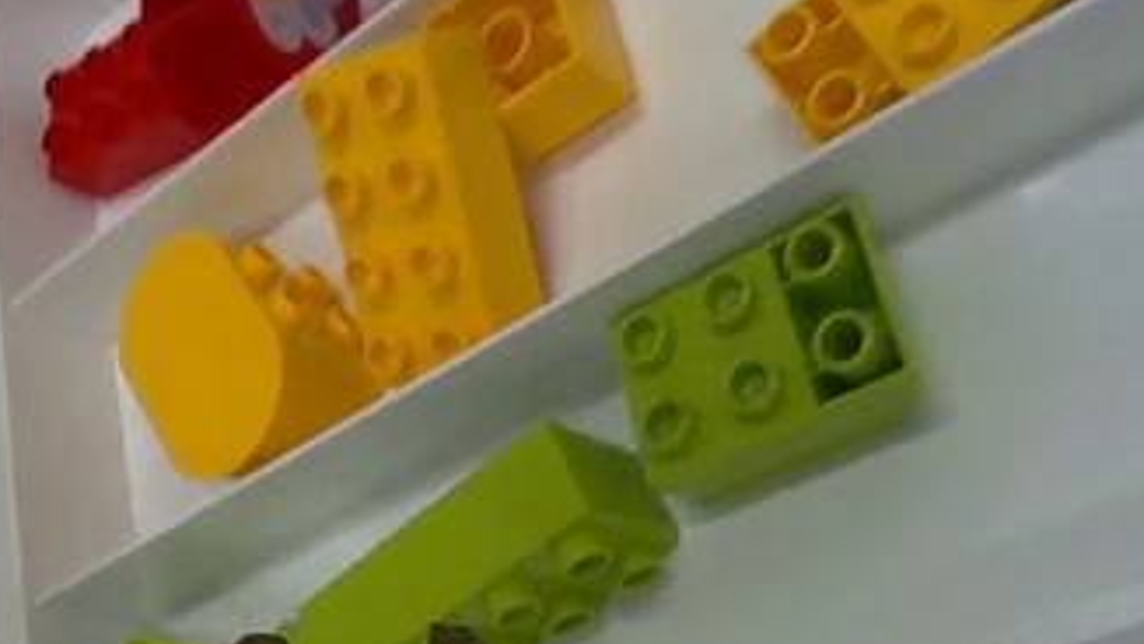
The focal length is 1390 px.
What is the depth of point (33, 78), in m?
0.38
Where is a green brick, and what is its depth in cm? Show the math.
Location: (767, 365)
Opposite edges: (631, 409), (895, 306)
Apparent span = sqrt((895 - 631)**2 + (409 - 306)**2) = 283 px
Physical span ~ 4.5 cm
Distance from the camera = focal length * physical span / apparent span = 1390 * 4.5 / 283 = 22.1 cm
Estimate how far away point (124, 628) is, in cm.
32.8
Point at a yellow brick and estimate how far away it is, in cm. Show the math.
Location: (418, 173)
Opposite edges: (385, 49), (462, 347)
Apparent span = sqrt((462 - 385)**2 + (347 - 49)**2) = 308 px
Physical span ~ 5.5 cm
Distance from the camera = focal length * physical span / apparent span = 1390 * 5.5 / 308 = 24.8 cm
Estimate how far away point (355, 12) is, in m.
0.32
